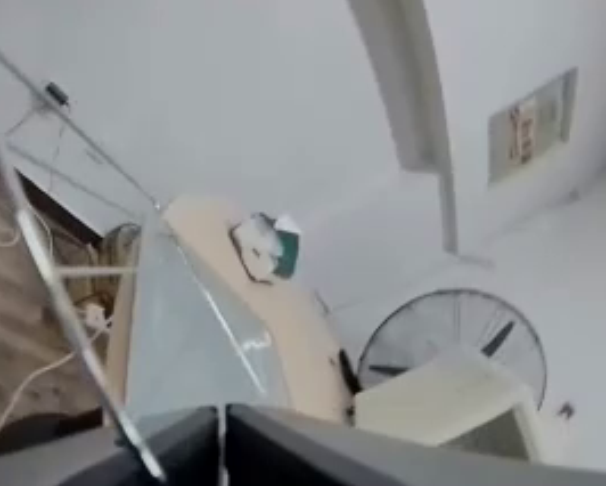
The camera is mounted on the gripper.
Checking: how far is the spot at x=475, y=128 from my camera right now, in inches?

51.8 in

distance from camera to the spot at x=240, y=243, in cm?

48.4 cm

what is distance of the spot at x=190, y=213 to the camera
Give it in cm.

38.6 cm

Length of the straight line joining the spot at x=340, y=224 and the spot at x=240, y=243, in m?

1.117 m

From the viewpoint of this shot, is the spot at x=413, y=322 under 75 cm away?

no

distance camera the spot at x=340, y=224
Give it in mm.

1568 mm

